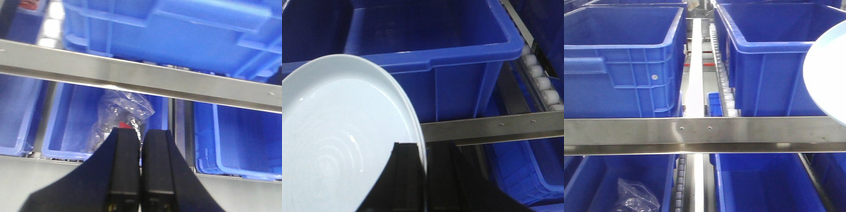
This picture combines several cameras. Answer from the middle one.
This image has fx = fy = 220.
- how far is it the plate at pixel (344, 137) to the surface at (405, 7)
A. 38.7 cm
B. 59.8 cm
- B.
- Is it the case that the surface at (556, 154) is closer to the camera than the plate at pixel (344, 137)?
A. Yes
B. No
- B.
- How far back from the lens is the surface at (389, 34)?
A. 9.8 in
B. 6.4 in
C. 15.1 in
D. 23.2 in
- D.
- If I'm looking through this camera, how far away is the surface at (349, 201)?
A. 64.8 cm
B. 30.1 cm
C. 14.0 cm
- C.
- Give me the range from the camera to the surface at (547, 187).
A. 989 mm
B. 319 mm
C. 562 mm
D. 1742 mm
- C.
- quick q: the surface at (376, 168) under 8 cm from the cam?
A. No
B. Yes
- A.
